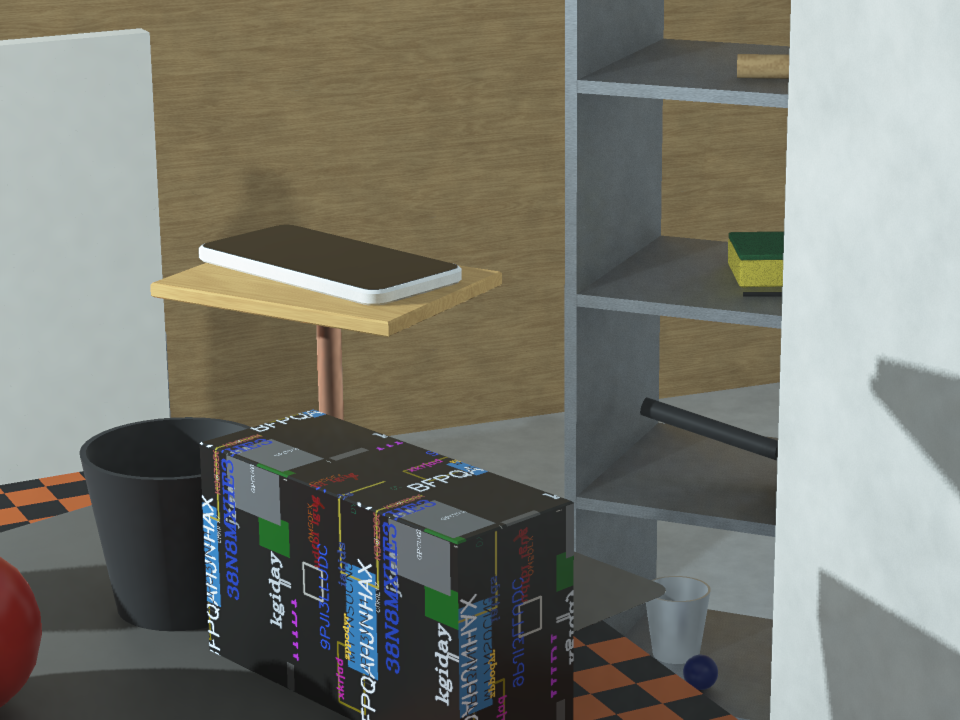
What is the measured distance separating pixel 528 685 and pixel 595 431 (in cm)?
165.0

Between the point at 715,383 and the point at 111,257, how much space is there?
9.482 ft

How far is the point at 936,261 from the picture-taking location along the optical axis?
4.547 ft

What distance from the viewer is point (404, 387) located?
4.253 m

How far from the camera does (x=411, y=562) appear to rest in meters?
0.976

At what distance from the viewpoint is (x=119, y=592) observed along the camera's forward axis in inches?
44.50

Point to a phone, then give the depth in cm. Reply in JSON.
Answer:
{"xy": [331, 264], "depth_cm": 123.5}

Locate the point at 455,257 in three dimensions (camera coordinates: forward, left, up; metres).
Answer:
(4.218, 0.044, 0.183)

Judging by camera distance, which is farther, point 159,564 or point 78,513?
point 78,513

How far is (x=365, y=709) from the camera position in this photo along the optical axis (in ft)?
3.353

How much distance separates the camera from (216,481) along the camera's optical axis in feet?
3.504

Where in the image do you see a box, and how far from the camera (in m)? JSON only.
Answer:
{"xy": [387, 575], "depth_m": 0.990}

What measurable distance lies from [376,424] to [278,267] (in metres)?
3.026

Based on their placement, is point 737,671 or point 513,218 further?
point 513,218

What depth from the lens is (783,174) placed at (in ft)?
14.499

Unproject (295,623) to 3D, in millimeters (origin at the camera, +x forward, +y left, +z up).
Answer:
(1047, 82, -117)

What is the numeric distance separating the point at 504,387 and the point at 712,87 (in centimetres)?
194.1

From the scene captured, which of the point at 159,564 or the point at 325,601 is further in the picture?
the point at 159,564

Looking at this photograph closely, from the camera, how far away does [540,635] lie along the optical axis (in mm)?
999
